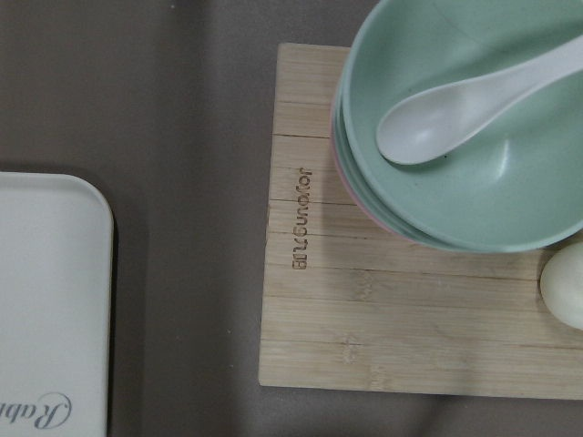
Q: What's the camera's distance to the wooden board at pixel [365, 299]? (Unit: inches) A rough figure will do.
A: ~12 inches
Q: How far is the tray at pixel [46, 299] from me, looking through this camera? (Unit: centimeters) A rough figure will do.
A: ~30 centimeters
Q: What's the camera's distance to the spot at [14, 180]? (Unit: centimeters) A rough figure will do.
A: ~30 centimeters
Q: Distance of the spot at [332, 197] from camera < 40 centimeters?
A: yes
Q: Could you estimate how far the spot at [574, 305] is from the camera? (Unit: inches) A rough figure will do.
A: ~11 inches
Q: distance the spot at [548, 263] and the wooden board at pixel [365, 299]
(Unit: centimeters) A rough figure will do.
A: ~13 centimeters
